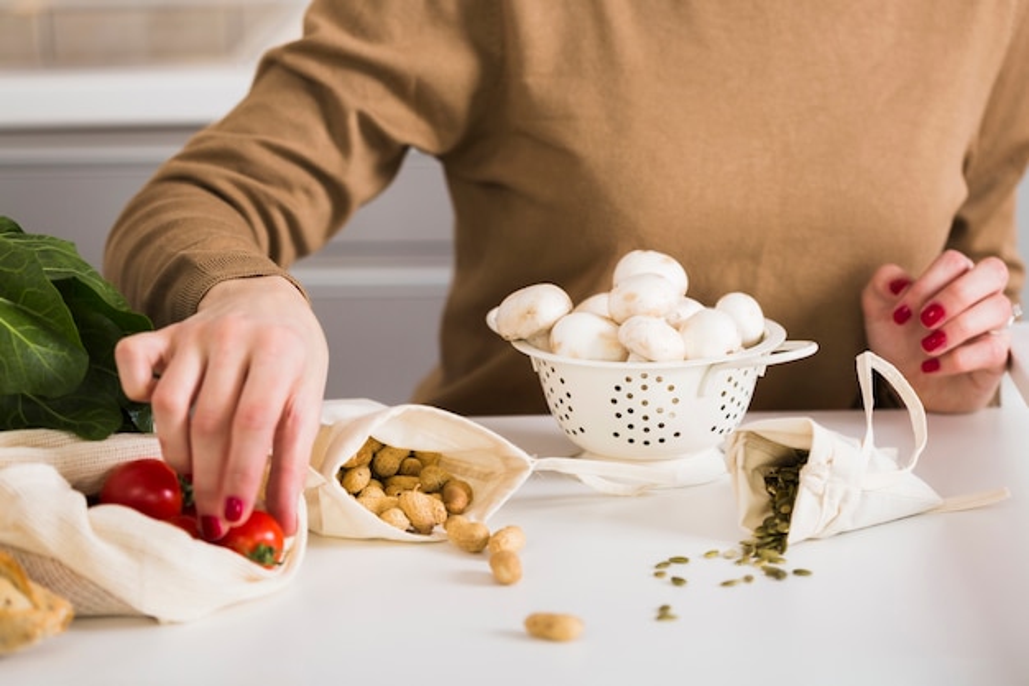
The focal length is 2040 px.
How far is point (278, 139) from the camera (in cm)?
159.4
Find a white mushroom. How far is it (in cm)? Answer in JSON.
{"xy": [530, 311], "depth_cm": 134.3}
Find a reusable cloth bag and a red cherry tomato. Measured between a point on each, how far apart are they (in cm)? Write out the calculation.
Reusable cloth bag: at (837, 468), depth ≈ 125.8 cm
Red cherry tomato: at (145, 487), depth ≈ 117.8 cm
Difference across the image ≈ 41.3 cm
Depth difference = 125.8 - 117.8 = 8.0 cm
Distance = √(difference across the image² + depth difference²) = √(41.3² + 8.0²) = 42.1 cm
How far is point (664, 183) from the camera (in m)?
1.62
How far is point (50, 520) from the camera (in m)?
1.13
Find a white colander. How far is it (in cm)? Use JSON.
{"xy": [656, 398], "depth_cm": 132.0}
